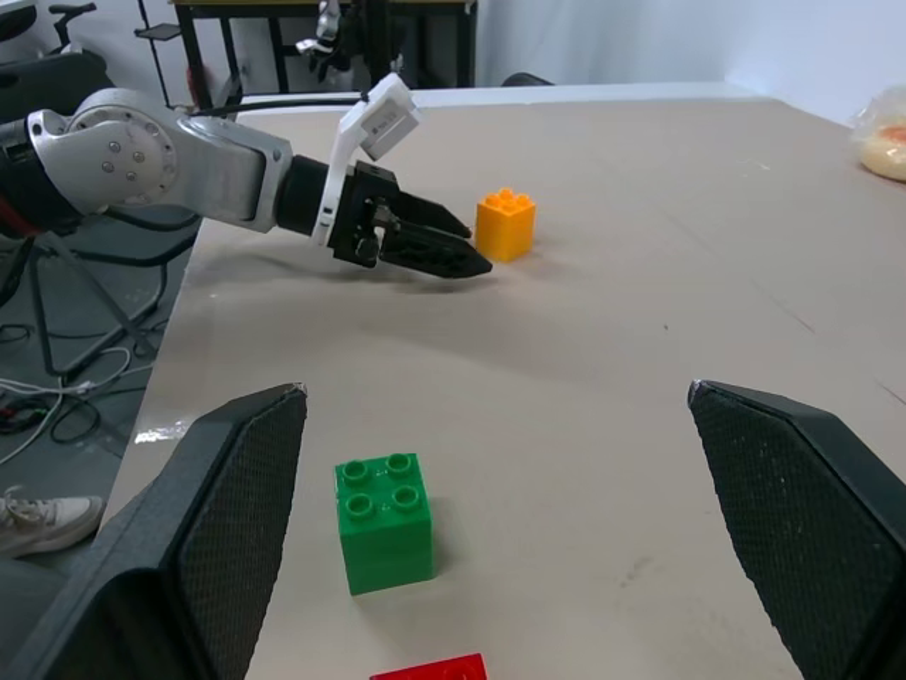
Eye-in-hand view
Please, the length of the green cube seen at (382, 499), in centimetres? Tell me briefly.
Maybe 4.6 centimeters.
What does the yellow-orange cube seen at (504, 220) measure across, in centimetres? Tell me briefly.
Roughly 4.1 centimeters.
the green cube seen at (382, 499) how wide
In centimetres, please. Tell me briefly.
2.9 centimeters wide.
Give the depth of the yellow-orange cube seen at (504, 220) relative to the camera. In centimetres, please. Answer in a sentence.
That's 38.8 centimeters.
